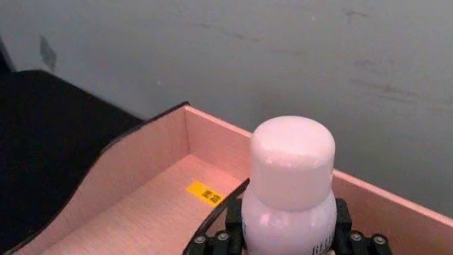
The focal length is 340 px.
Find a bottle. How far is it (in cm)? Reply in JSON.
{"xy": [287, 204], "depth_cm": 12.8}
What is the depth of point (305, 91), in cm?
34.0
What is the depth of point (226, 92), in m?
0.41
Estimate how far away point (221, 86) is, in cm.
40.9
